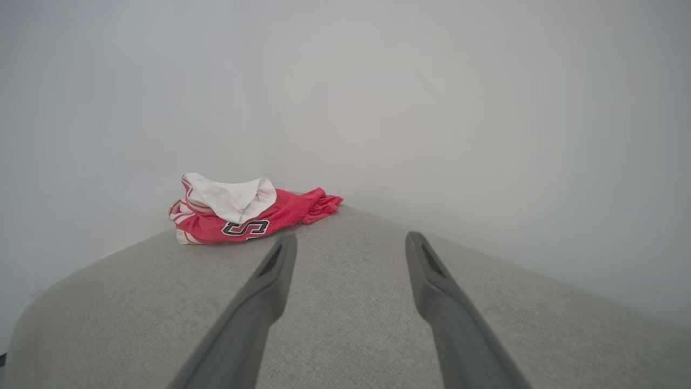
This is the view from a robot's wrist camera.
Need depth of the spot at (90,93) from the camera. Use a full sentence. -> The camera's distance to the spot at (90,93) comes out to 63.5 centimeters.
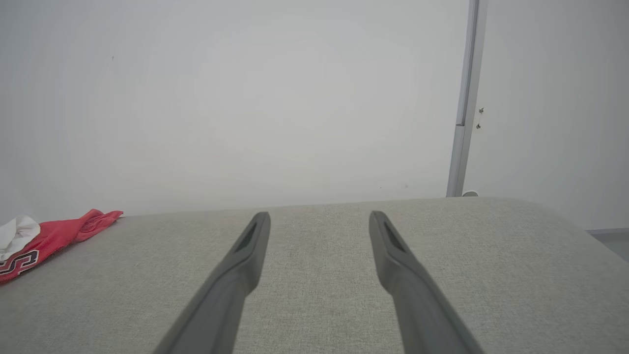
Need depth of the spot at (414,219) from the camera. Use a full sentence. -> The camera's distance to the spot at (414,219) comes out to 40.2 centimeters.
